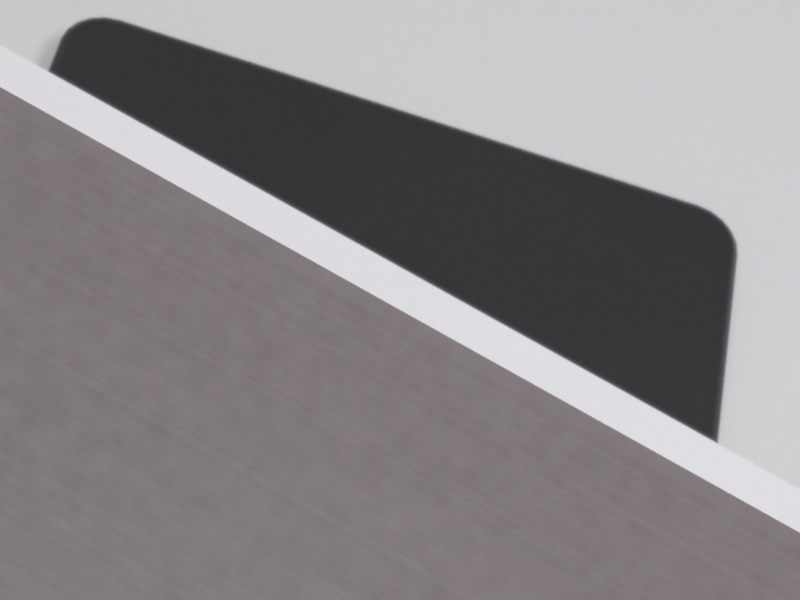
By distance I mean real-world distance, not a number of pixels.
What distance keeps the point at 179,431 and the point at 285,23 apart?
23.6 centimetres

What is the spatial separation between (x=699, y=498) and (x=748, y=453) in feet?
0.734

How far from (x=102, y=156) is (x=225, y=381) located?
36 mm

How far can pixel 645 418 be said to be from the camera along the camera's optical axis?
0.253 meters

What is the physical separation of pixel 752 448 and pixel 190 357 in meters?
0.223

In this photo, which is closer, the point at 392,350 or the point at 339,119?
the point at 392,350

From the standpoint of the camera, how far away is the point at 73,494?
31.2cm

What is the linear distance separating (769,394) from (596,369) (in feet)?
0.147

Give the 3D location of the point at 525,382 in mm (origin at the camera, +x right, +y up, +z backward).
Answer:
(14, -9, -252)

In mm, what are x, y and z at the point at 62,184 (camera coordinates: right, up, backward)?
(-41, 14, -264)

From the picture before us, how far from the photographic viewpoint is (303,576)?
30.1cm

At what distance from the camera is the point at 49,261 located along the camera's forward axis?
10.86 inches

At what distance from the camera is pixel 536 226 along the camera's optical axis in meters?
0.483

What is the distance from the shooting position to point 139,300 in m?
0.273

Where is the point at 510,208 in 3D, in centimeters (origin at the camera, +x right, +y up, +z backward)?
(2.4, 2.0, -48.4)

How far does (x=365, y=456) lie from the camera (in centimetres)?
27.5

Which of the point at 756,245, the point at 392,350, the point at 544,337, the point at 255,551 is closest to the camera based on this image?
the point at 392,350

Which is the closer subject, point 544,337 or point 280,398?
point 280,398

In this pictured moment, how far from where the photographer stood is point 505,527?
273 millimetres

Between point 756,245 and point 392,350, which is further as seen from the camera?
point 756,245

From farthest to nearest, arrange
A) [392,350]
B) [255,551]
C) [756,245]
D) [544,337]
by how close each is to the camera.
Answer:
[756,245], [544,337], [255,551], [392,350]

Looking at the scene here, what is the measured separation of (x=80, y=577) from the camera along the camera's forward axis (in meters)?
0.327

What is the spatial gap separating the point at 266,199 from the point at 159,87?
0.227m
